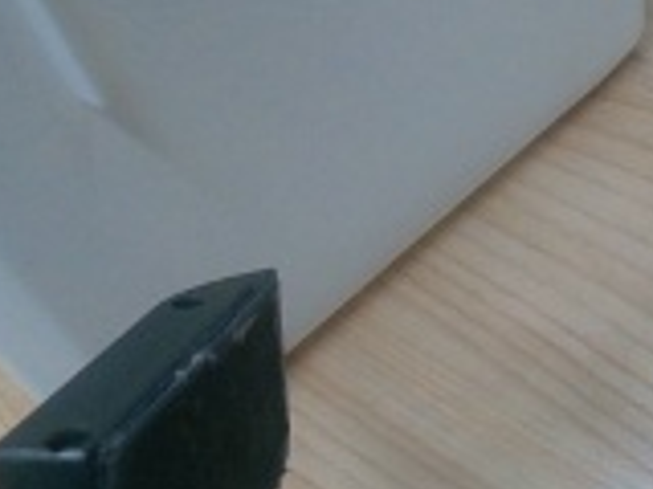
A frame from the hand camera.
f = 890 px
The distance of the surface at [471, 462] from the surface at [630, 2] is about one hundred fifteen millimetres.
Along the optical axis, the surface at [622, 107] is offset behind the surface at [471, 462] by fifty-four millimetres.
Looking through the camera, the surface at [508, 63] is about one hundred seventy-nine millimetres away.
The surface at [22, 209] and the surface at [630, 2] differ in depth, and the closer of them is the surface at [22, 209].
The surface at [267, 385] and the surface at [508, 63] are one hundred eight millimetres apart.
